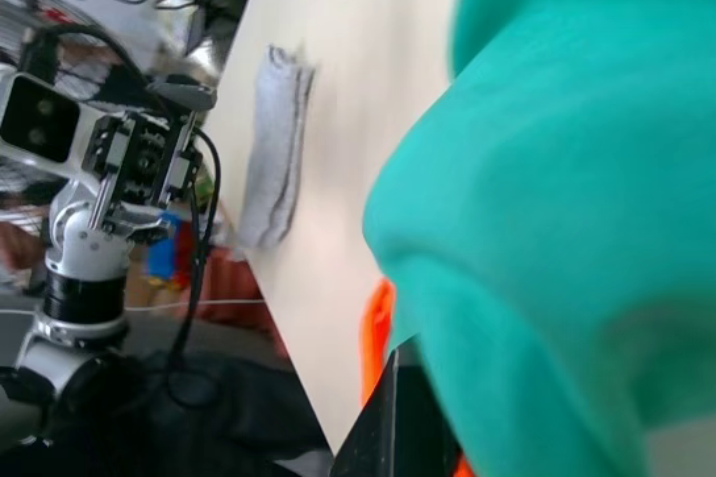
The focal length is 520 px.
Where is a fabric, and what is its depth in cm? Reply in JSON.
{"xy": [284, 82], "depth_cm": 47.9}
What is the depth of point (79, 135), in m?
0.316
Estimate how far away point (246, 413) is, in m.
0.776
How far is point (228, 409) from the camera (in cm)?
76.9
